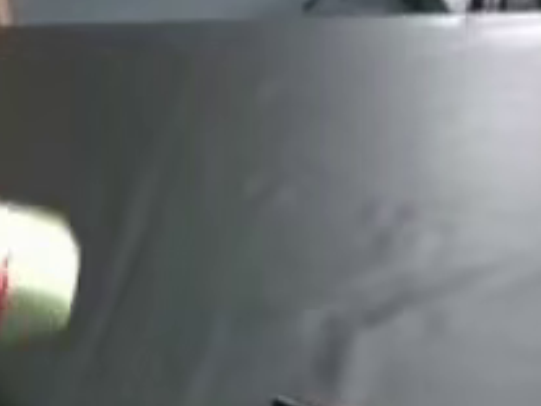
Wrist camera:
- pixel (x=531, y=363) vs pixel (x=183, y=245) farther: pixel (x=183, y=245)
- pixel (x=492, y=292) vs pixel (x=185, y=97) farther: pixel (x=185, y=97)
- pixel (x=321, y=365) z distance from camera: 303 mm
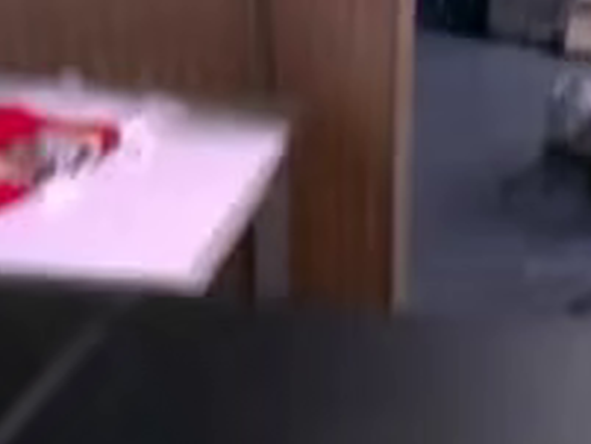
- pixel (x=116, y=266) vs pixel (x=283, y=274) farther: pixel (x=283, y=274)
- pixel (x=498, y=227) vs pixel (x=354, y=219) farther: pixel (x=498, y=227)
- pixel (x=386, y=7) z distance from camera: 1012 mm
